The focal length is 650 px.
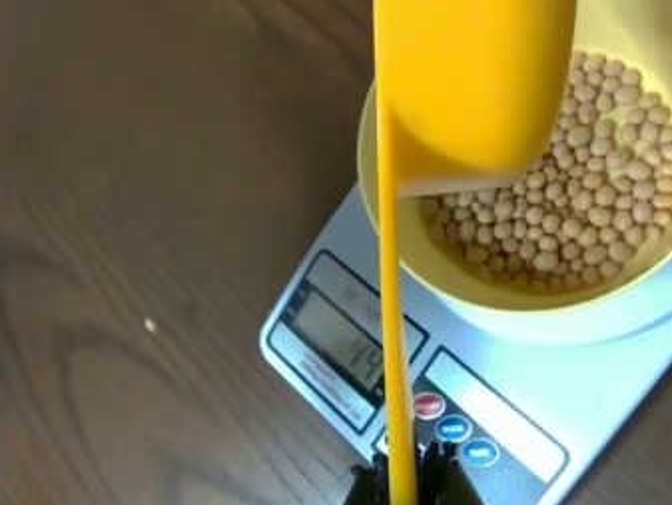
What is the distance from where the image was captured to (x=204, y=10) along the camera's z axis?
0.402 meters

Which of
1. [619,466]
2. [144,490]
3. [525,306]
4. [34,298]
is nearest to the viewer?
[525,306]

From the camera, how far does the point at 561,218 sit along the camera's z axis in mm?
226

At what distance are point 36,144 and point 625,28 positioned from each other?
37.7cm

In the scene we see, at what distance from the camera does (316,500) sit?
0.301m

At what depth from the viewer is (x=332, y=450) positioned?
0.302 meters

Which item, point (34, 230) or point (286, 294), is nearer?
point (286, 294)

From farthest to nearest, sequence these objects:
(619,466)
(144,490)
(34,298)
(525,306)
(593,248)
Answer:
(34,298) → (144,490) → (619,466) → (593,248) → (525,306)

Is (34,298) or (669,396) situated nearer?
(669,396)

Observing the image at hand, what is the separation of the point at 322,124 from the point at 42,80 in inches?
8.99

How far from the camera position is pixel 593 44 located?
231 mm

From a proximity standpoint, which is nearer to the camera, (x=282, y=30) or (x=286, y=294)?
(x=286, y=294)

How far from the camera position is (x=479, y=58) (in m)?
0.104

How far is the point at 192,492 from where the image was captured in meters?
0.334

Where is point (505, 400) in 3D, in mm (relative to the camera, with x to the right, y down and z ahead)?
(67, 58, 247)

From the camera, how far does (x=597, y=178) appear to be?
8.83 inches

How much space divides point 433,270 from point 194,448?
0.189 meters

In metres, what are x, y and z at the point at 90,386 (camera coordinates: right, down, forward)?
(-0.140, 0.077, 0.383)

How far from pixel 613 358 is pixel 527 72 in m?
0.159

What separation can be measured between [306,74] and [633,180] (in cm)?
19.4

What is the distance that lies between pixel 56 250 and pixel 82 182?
1.78 inches

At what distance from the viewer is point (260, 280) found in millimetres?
342

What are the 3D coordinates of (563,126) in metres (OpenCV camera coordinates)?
(0.084, -0.046, 0.233)
